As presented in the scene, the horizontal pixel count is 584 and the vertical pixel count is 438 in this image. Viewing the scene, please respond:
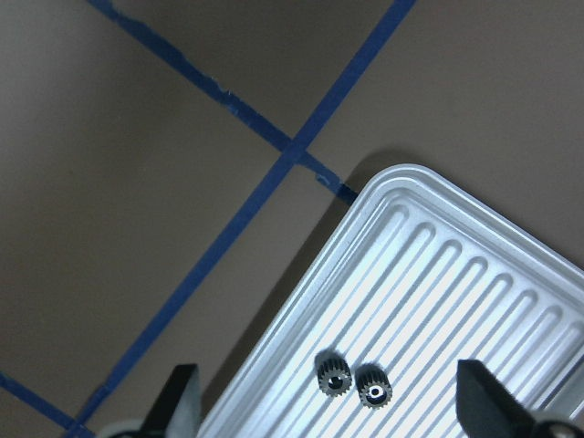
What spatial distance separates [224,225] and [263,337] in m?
0.075

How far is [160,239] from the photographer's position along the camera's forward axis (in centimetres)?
26.6

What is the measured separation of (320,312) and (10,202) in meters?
0.206

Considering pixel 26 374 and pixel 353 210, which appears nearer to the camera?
pixel 353 210

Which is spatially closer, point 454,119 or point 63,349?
point 454,119

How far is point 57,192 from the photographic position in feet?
0.856

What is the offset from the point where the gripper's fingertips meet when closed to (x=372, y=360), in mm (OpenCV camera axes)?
(40, 35, 117)

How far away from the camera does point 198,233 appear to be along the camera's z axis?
0.264m

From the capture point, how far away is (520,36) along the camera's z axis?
24.0 cm

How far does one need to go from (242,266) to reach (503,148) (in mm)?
174

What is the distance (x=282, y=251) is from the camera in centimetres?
26.6

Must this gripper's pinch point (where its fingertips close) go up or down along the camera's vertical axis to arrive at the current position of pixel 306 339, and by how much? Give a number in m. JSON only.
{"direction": "down", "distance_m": 0.021}

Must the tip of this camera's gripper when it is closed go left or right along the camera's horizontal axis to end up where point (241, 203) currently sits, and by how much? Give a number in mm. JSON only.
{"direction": "left", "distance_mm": 44}

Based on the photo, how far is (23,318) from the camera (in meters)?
0.277

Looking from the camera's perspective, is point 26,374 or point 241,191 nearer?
point 241,191

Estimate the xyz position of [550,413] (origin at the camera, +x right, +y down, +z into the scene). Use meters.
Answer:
(0.173, 0.131, 0.283)

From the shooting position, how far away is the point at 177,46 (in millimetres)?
244

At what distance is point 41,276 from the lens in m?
0.271

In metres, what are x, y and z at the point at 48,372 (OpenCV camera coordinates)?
(-0.165, 0.103, 0.284)

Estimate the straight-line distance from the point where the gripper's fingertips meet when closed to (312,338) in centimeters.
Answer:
11.7

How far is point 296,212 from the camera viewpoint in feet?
0.856

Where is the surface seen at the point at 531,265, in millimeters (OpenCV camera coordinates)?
(147, 28, 262)

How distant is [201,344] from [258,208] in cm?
9.9

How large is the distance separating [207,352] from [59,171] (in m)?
0.147

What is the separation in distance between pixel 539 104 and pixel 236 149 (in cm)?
18.0
